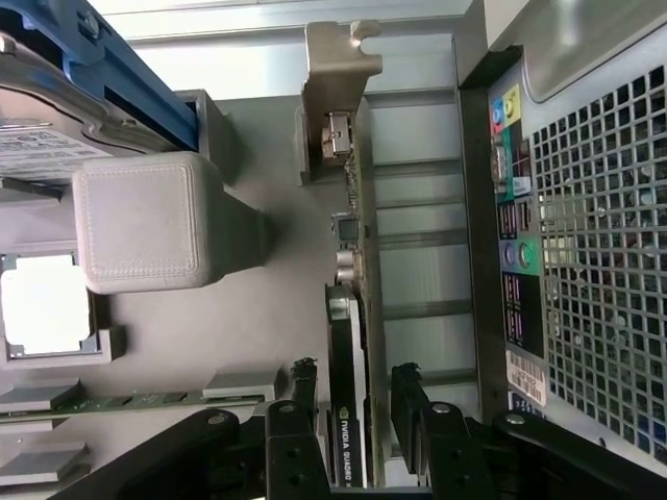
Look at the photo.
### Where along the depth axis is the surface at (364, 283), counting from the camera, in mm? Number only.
148

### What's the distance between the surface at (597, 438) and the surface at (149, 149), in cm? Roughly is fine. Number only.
20

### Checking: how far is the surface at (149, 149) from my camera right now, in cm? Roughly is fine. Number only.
16

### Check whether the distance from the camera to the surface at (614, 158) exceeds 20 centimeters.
No.

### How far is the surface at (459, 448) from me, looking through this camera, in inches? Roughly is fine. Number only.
3

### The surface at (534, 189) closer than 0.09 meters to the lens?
No.

